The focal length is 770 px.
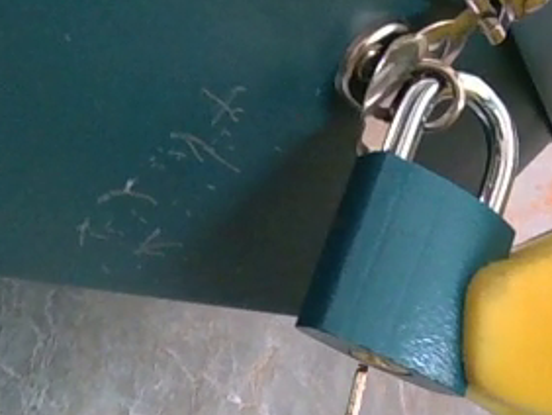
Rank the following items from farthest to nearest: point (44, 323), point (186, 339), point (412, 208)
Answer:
point (186, 339), point (44, 323), point (412, 208)

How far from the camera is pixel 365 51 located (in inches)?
3.93

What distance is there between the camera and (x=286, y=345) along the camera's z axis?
26.3 cm

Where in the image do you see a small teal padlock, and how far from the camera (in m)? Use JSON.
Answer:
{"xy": [400, 275], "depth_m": 0.095}

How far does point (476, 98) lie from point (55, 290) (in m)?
0.104

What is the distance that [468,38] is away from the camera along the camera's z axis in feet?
0.364

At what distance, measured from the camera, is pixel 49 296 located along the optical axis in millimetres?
168

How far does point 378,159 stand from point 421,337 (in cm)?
2.3

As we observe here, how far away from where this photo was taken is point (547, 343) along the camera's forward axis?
0.314ft

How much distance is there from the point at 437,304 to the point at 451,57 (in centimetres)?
3.5

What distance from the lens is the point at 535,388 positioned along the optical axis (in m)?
0.095

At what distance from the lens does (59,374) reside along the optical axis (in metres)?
0.161

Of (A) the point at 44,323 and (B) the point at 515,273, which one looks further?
(A) the point at 44,323

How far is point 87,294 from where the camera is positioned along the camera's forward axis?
0.180 m

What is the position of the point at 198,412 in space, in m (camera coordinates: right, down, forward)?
(-0.020, 0.054, 0.200)

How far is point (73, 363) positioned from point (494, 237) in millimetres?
101

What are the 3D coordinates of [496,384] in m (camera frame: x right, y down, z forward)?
(0.029, 0.023, 0.098)
